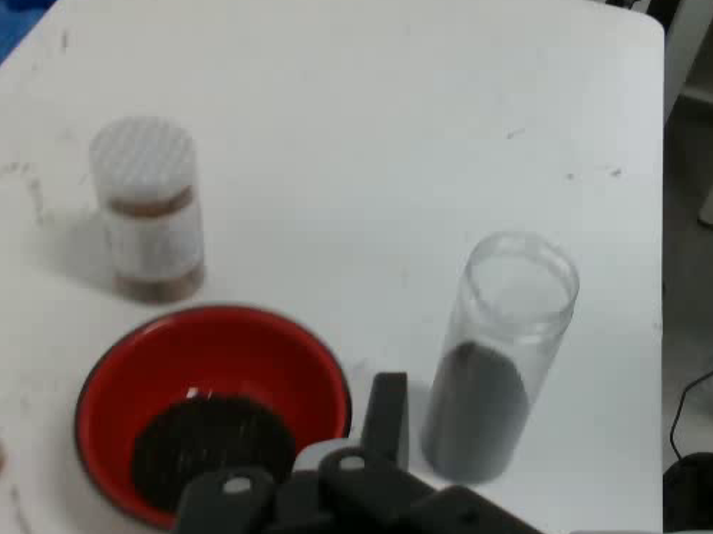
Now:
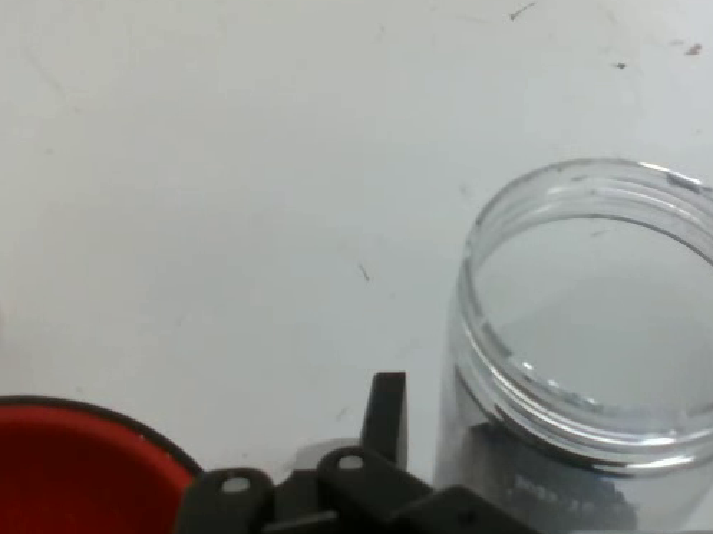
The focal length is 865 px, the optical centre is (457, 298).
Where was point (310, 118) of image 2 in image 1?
[380, 183]
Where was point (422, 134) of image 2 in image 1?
[445, 201]
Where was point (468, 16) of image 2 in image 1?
[481, 132]
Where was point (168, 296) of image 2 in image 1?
[295, 273]
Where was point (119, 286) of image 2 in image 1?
[269, 264]
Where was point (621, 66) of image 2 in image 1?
[570, 177]
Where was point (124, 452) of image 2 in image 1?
[291, 338]
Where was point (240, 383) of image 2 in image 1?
[332, 324]
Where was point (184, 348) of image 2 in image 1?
[303, 301]
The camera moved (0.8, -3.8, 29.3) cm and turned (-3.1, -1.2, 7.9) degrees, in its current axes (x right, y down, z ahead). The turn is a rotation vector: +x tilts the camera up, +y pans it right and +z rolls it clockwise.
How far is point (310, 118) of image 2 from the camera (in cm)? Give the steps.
In image 1: (380, 183)
Lens distortion: small
Without the rotation = (380, 183) rotated by (3.1, 1.2, -7.9) degrees = (379, 146)
Parallax in x = 379 − 310 = 69 px
Pixels from centre = 379 − 457 = -78 px
Depth = (focal length × move right − pixels from centre × move ahead) ÷ parallax = (865 × 0.8 − (-78) × 29.3) ÷ 69 = (692 − (-2285.4)) ÷ 69 = 2977.4 ÷ 69 = 43.2 cm
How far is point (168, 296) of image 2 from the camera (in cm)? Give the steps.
In image 1: (295, 273)
Lens distortion: small
Without the rotation = (295, 273) rotated by (3.1, 1.2, -7.9) degrees = (308, 248)
Parallax in x = 308 − 168 = 140 px
Pixels from centre = 308 − 457 = -149 px
Depth = (focal length × move right − pixels from centre × move ahead) ÷ parallax = (865 × 0.8 − (-149) × 29.3) ÷ 140 = (692 − (-4365.7)) ÷ 140 = 5057.7 ÷ 140 = 36.1 cm
